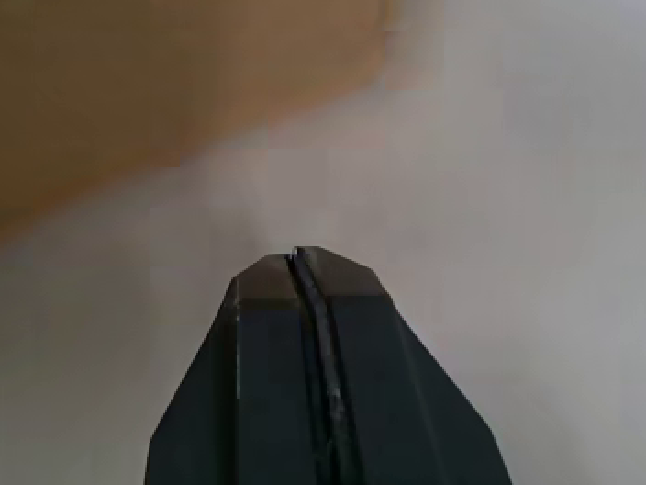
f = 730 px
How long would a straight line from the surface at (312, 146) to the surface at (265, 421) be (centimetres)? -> 8.9 centimeters
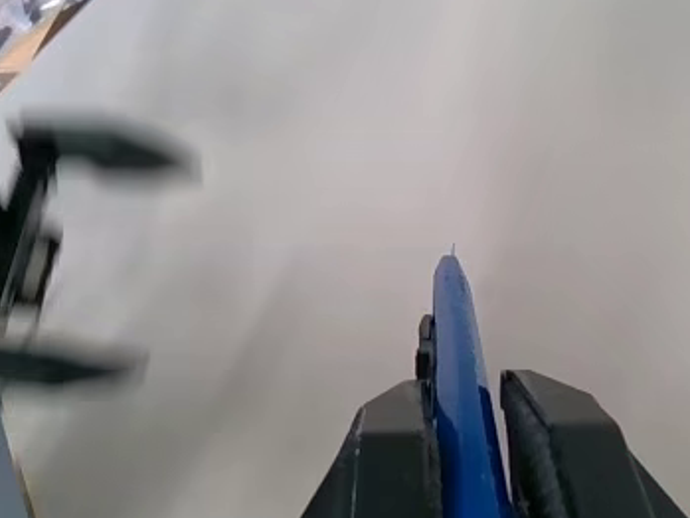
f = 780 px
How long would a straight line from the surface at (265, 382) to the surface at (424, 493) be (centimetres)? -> 24.8 centimeters
